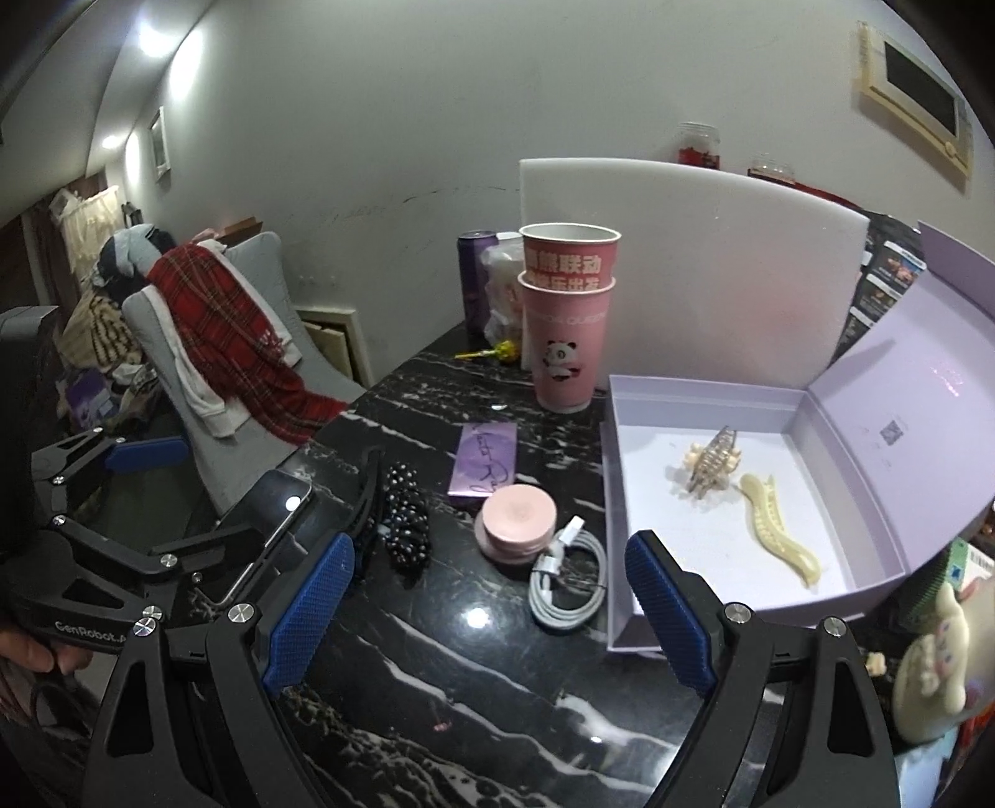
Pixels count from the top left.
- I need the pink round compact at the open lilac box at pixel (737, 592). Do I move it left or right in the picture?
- right
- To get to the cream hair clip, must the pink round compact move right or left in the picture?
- right
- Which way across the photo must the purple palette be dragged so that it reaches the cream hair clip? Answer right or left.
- right
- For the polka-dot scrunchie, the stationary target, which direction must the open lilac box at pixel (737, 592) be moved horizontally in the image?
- left
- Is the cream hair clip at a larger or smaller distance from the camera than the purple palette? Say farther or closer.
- closer
